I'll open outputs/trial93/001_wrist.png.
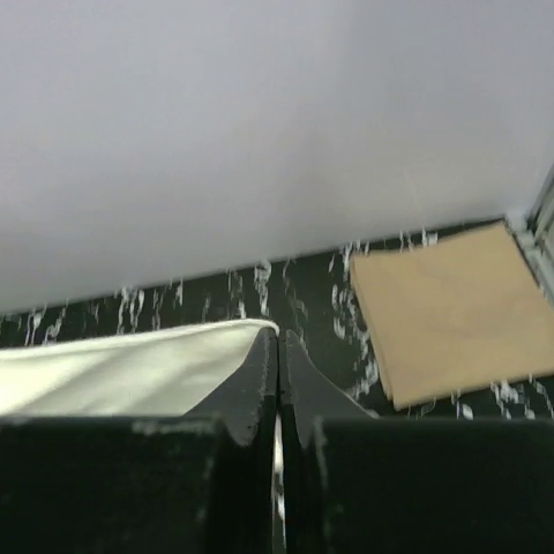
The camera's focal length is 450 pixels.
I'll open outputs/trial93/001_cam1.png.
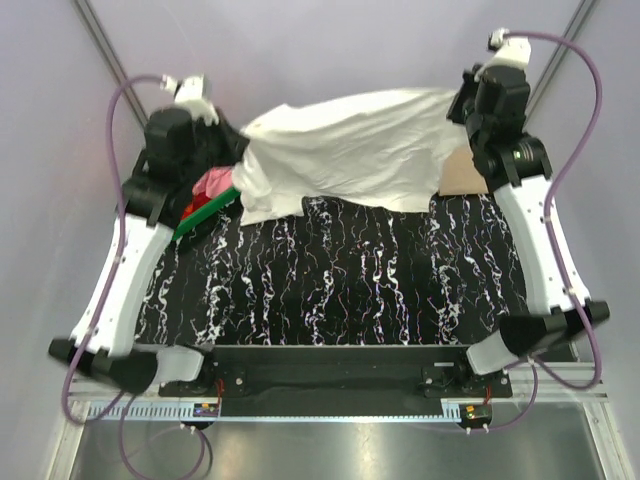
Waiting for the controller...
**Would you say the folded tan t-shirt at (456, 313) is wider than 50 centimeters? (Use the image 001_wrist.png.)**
no

